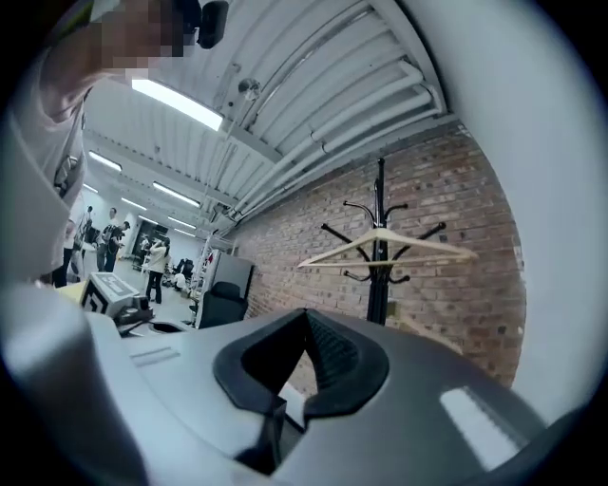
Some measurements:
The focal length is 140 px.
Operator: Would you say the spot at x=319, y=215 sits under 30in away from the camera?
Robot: no
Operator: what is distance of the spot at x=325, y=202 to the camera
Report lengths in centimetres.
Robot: Close to 135.5cm.
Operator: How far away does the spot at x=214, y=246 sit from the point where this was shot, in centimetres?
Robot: Its depth is about 286.5cm.
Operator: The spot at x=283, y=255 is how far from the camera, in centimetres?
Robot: 159.6cm or so.
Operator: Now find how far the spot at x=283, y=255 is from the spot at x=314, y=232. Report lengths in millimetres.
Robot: It's about 496mm.
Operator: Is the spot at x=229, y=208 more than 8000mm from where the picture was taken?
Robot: no
